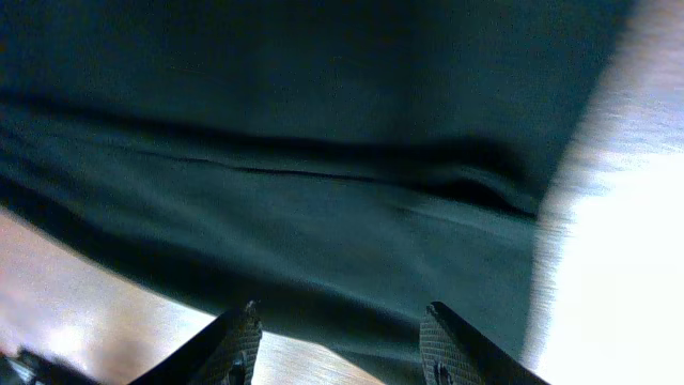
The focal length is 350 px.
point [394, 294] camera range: 15.7 cm.
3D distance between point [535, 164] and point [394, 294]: 8.1 cm.
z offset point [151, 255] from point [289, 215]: 7.0 cm.
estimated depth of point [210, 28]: 13.3 cm.
